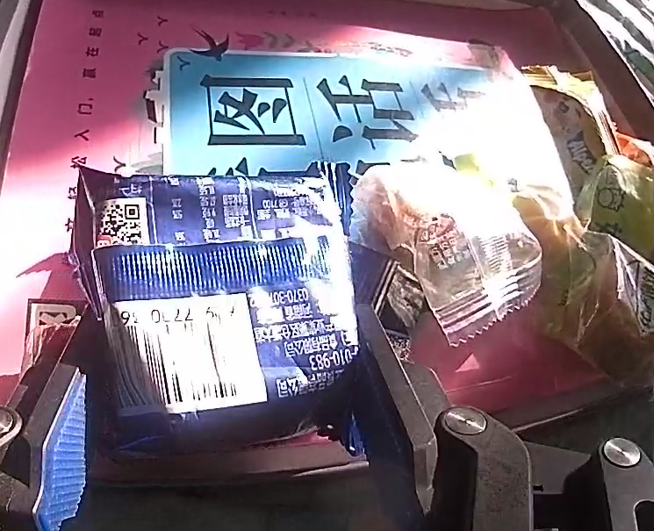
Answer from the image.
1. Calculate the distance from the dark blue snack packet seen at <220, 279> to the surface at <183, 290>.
Approximately 0.008 metres.
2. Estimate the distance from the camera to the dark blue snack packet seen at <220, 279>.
Approximately 0.102 metres.
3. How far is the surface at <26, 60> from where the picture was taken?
Approximately 0.180 metres.
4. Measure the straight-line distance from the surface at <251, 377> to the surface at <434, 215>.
Approximately 0.081 metres.
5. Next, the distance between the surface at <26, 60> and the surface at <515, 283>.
Approximately 0.195 metres.
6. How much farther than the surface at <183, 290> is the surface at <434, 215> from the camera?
Approximately 0.057 metres.
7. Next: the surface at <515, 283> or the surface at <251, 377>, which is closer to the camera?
The surface at <251, 377>.
